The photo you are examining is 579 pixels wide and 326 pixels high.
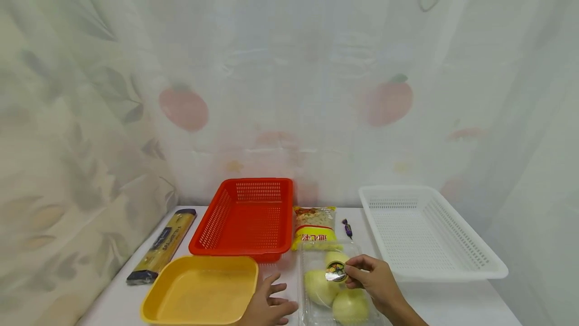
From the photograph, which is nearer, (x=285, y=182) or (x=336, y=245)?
(x=336, y=245)

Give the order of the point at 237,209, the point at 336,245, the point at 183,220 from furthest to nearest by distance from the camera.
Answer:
the point at 237,209
the point at 183,220
the point at 336,245

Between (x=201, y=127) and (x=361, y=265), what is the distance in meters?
0.65

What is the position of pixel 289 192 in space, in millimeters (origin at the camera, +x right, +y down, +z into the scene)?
(-21, 113, 744)

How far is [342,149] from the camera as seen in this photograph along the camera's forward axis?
73.3 cm

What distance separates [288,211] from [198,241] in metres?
0.27

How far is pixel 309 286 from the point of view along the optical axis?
19.50 inches

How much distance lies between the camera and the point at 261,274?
1.887 feet

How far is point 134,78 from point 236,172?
0.45 meters

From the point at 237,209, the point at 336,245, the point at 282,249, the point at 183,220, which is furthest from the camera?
the point at 237,209

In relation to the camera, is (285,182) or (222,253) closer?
(222,253)

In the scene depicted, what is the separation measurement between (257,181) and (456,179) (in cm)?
70.9

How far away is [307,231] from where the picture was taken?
0.67m

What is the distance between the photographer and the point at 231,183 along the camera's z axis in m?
0.83

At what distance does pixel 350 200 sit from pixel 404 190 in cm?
20.1

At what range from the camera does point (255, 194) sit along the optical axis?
2.796 feet

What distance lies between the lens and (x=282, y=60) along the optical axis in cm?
57.6

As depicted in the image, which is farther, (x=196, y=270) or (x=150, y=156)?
(x=150, y=156)

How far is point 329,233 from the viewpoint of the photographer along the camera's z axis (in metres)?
0.66

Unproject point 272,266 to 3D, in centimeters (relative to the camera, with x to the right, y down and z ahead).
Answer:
(-6.8, 33.2, 61.6)

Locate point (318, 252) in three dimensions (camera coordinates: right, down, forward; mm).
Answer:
(63, 275, 586)

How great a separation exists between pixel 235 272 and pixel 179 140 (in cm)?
50.4

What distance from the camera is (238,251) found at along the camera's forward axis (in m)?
0.55
